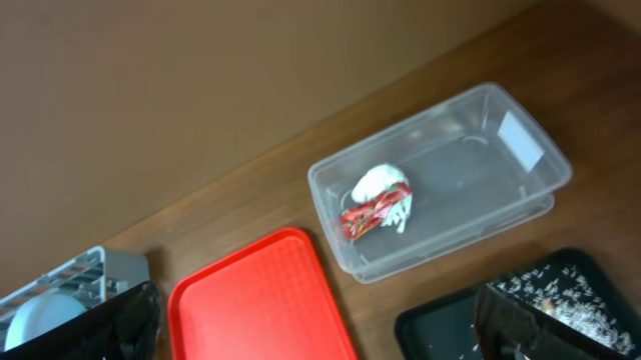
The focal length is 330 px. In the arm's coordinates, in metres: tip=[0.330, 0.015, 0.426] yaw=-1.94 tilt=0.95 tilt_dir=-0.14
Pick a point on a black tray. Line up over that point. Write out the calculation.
Black tray: pixel (433, 329)
Spot straight below the gripper: (410, 340)
Error right in the image ≈ 0.033 m
Error up in the image ≈ 0.013 m
Image right, in the arm's axes = (cos(yaw), sin(yaw)) = (cos(-1.94), sin(-1.94)) = (-0.361, -0.933)
Image up, in the arm's axes = (-sin(yaw), cos(yaw)) = (0.933, -0.361)
Move = error right * image right + error up * image up = 0.033 * (-0.361, -0.933) + 0.013 * (0.933, -0.361) = (0.000, -0.035) m
Target = tip + move = (0.330, 0.015) + (0.000, -0.035) = (0.330, -0.020) m
Distance to move = sqrt(0.000^2 + (-0.035)^2) = 0.035 m
Lined up to begin with (within 0.02 m)? 0.035 >= 0.02, so no
